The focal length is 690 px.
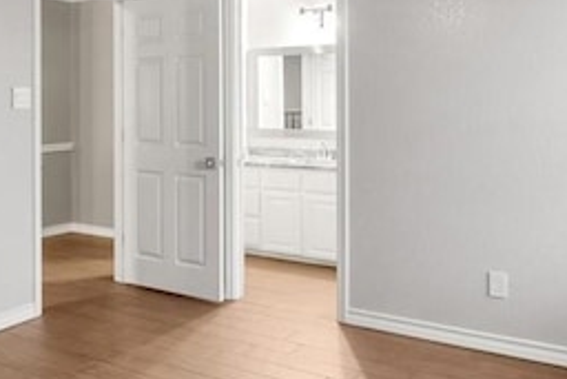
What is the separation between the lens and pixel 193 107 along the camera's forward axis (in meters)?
4.68

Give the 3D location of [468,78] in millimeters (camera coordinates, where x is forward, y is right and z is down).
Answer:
(3907, 981, -615)

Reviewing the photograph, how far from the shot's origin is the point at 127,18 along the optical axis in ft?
15.9

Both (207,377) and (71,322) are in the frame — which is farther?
(71,322)

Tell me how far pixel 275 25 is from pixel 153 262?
2.48 meters

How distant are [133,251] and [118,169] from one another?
2.01 ft

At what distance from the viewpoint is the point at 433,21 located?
156 inches

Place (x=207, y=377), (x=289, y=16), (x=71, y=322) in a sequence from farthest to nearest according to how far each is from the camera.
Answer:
(x=289, y=16), (x=71, y=322), (x=207, y=377)

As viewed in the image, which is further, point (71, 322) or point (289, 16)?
point (289, 16)

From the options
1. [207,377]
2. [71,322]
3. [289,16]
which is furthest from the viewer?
[289,16]

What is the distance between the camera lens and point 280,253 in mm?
6004

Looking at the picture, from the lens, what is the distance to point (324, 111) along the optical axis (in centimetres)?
607

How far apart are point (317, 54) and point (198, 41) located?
1.63m

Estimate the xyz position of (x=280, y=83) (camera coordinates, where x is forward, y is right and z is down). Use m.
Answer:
(6.23, -0.05, -0.97)

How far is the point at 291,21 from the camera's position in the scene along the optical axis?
6.11 m

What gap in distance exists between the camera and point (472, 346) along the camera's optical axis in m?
4.08

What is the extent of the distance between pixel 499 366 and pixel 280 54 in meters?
3.31

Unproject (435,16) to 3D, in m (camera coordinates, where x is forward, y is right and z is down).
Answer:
(3.95, 0.83, -0.97)

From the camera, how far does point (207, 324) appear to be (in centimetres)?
429

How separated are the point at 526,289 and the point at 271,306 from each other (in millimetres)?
1571

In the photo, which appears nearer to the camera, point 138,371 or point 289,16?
point 138,371

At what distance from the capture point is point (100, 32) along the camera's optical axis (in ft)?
22.2

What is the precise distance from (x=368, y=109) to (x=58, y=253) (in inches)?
130
